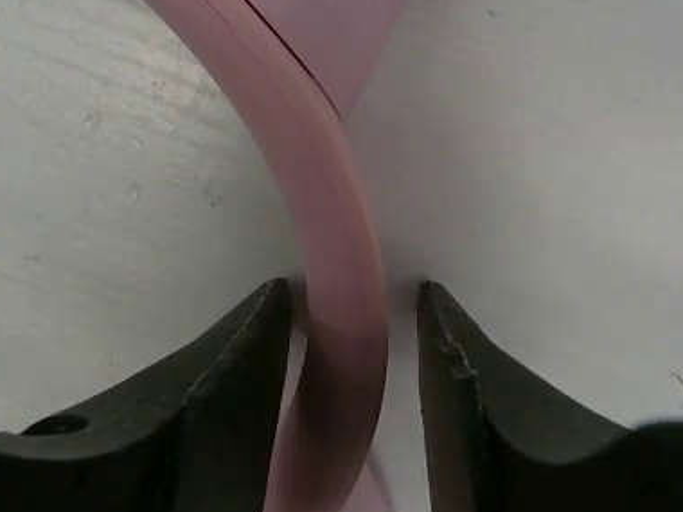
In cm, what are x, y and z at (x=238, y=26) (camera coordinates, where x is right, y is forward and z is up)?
(-1.5, 10.4, 3.4)

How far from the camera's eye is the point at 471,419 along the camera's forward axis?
7.9cm

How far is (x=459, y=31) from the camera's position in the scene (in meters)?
0.122

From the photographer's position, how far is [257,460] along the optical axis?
0.122m

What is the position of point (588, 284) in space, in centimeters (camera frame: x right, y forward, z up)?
(5.2, 14.6, -0.6)

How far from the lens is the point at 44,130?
5.27 inches

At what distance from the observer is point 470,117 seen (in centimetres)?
12.9

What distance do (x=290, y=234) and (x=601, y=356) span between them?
0.245 feet

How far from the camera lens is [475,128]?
0.130 metres

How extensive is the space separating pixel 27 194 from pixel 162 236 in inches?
1.06

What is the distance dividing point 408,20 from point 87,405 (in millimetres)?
80

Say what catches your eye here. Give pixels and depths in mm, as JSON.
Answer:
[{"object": "headphones", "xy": [320, 164], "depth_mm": 112}]

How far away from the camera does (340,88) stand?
0.392 feet

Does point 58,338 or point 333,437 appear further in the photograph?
point 58,338

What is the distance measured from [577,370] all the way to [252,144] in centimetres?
8.8

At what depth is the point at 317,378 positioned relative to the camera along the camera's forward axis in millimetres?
133

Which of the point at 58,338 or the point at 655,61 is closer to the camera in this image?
the point at 655,61

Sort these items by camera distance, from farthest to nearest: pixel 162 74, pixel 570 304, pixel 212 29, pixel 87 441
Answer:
1. pixel 570 304
2. pixel 162 74
3. pixel 212 29
4. pixel 87 441
